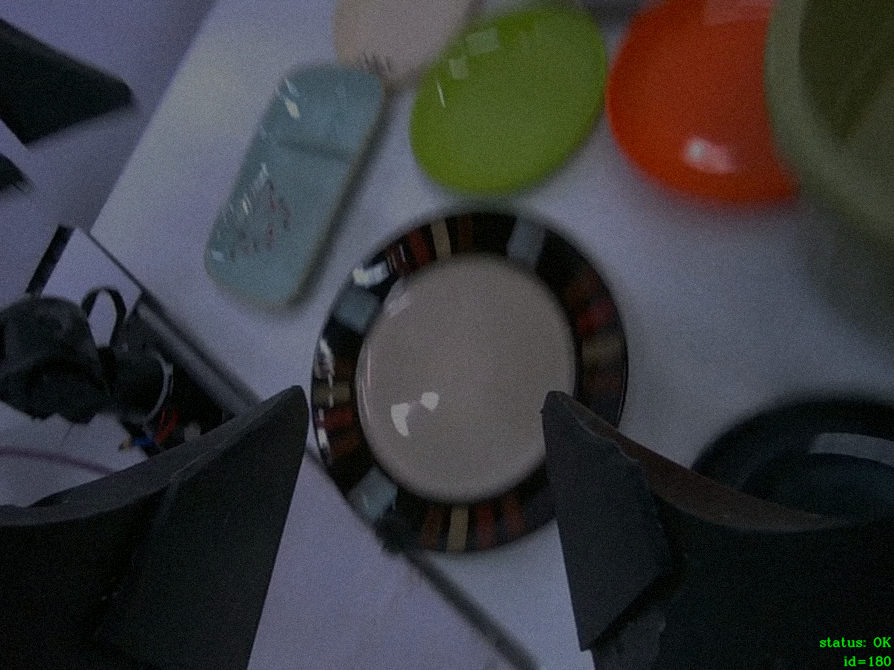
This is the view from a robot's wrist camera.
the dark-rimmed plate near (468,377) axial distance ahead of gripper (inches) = 5.2
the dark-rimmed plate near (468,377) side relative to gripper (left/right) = right
